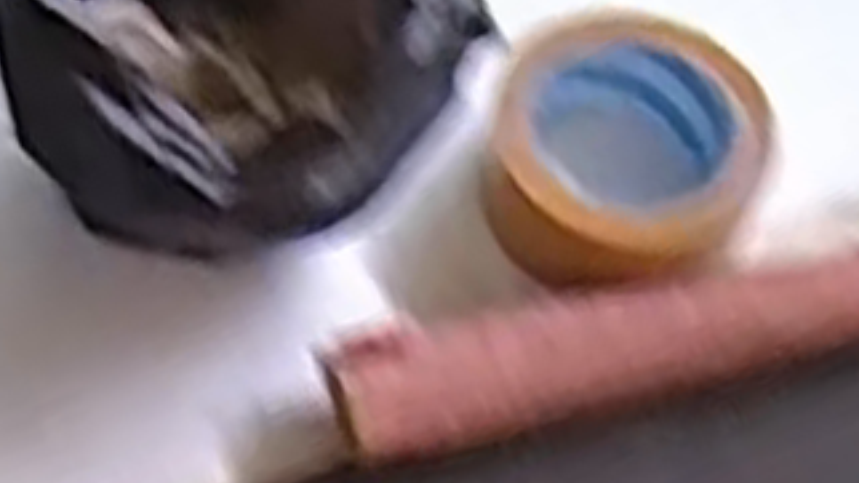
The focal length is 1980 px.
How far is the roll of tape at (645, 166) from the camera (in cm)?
72.5
